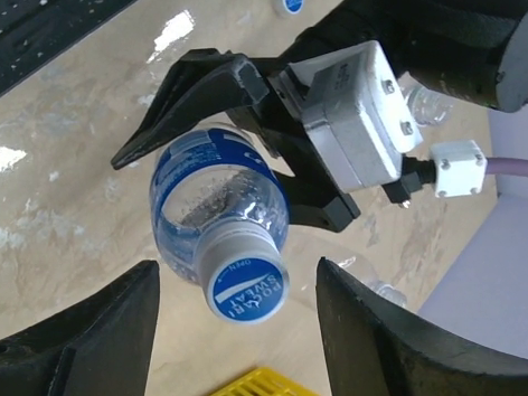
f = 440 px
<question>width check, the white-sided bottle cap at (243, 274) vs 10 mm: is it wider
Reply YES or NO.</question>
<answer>YES.</answer>
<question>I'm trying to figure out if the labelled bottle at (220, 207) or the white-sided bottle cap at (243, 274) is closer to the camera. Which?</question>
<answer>The white-sided bottle cap.</answer>
